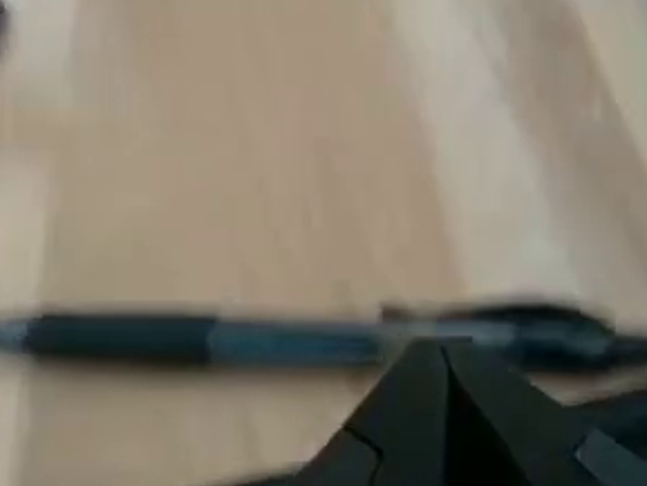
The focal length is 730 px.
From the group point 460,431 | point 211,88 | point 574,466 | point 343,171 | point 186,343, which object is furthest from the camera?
point 211,88

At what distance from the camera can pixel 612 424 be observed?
0.390 ft

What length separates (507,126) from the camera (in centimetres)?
16.5

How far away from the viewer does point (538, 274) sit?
14.3cm

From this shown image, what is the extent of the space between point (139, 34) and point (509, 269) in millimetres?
124

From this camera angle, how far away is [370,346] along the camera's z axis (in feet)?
0.454

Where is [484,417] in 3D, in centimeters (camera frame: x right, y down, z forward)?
(1.7, 1.8, 7.6)

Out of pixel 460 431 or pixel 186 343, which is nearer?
pixel 460 431

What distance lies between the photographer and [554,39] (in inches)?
7.03

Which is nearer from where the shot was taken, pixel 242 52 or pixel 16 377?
pixel 16 377

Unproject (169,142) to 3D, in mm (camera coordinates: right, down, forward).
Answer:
(-37, -25, 180)

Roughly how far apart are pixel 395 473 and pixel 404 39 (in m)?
0.143

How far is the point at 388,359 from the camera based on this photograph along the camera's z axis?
0.138m

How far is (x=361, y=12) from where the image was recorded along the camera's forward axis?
7.67 inches

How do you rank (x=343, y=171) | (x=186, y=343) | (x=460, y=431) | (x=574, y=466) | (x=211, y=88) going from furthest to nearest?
(x=211, y=88) > (x=343, y=171) > (x=186, y=343) > (x=460, y=431) > (x=574, y=466)

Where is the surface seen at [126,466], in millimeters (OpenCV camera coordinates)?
(-36, 41, 136)

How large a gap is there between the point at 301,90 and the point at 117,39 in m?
0.059

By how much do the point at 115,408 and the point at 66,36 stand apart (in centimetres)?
11.6

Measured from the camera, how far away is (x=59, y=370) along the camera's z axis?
0.149 metres

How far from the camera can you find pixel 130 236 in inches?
6.50

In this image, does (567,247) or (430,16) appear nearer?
(567,247)

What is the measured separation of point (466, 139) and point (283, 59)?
5.5cm

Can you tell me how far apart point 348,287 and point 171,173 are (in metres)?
0.054
